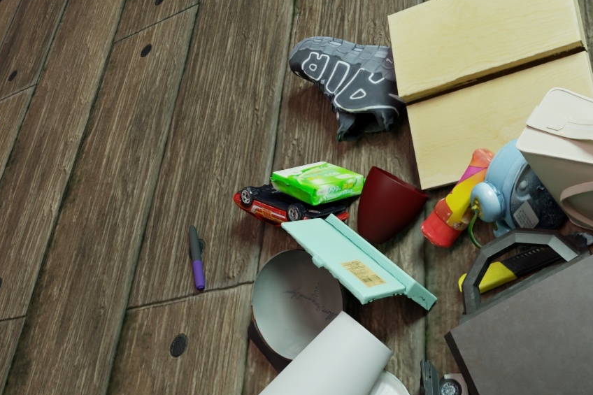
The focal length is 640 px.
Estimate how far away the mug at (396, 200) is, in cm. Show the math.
Edges: (402, 179), (368, 241)
Actual size across the view ≈ 9.7 cm
Apparent size = √((402 − 368)² + (241 − 179)²) = 71 px
Depth = focal length × actual size / apparent size = 640 × 9.7 / 71 = 87.4 cm
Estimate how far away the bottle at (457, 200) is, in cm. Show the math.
Edges: (494, 153), (430, 242)
Actual size across the view ≈ 13.8 cm
Apparent size = √((494 − 430)² + (242 − 153)²) = 110 px
Depth = focal length × actual size / apparent size = 640 × 13.8 / 110 = 80.3 cm
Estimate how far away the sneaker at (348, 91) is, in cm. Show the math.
Edges: (290, 68), (394, 68)
Actual size across the view ≈ 16.4 cm
Apparent size = 394 − 290 = 104 px
Depth = focal length × actual size / apparent size = 640 × 16.4 / 104 = 100.9 cm
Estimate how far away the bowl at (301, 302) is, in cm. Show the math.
Edges: (254, 343), (327, 270)
Actual size across the view ≈ 13.9 cm
Apparent size = √((327 − 254)² + (343 − 270)²) = 103 px
Depth = focal length × actual size / apparent size = 640 × 13.9 / 103 = 86.4 cm
